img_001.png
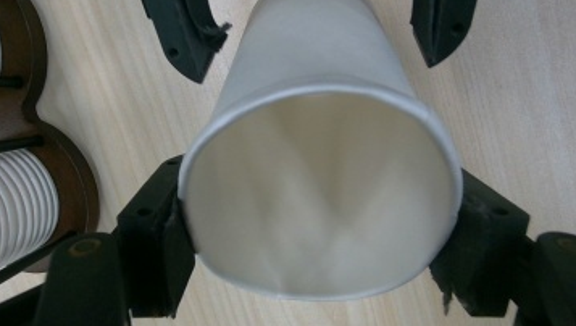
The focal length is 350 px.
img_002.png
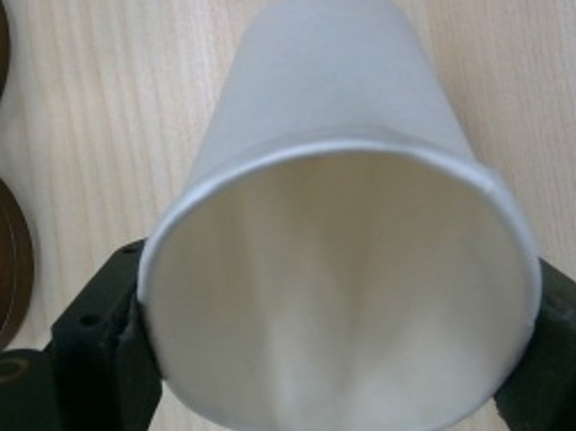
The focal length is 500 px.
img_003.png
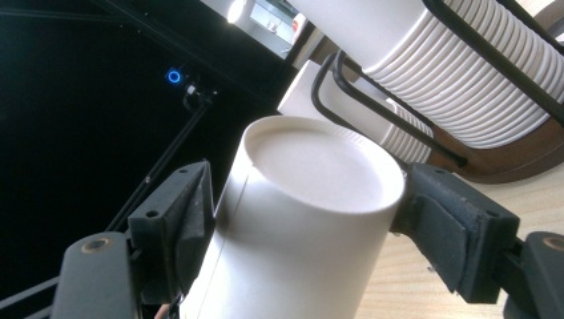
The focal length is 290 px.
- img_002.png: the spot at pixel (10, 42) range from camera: 22.5cm.
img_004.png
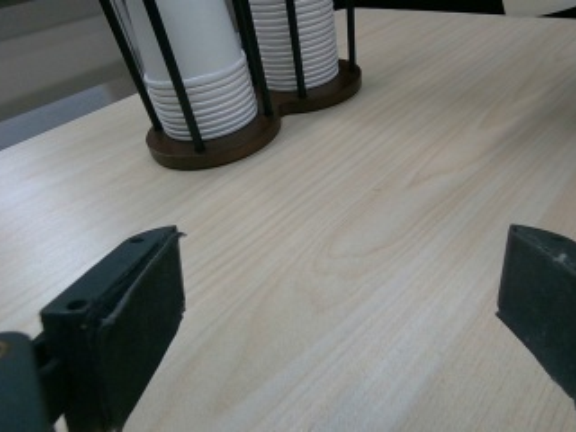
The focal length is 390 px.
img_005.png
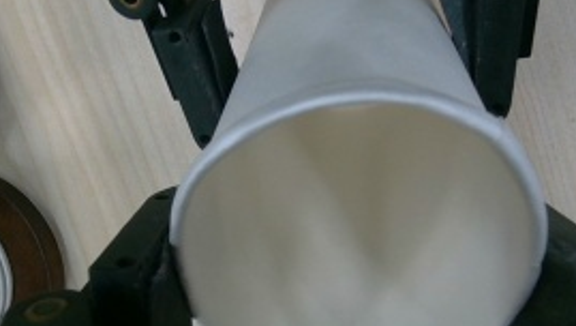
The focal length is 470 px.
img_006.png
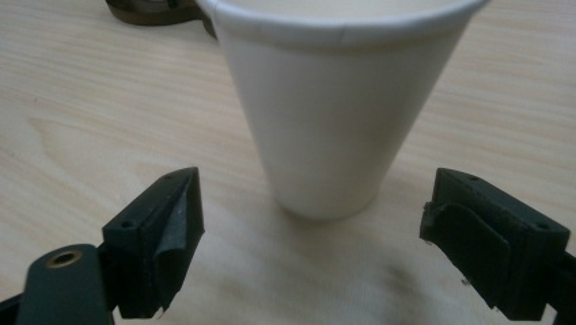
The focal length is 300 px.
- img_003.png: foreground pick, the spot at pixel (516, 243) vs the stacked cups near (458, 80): The spot at pixel (516, 243).
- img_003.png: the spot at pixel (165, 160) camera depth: 137.8cm.
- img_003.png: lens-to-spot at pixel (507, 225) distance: 6.4cm.
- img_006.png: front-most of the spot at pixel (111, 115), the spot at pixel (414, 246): The spot at pixel (414, 246).
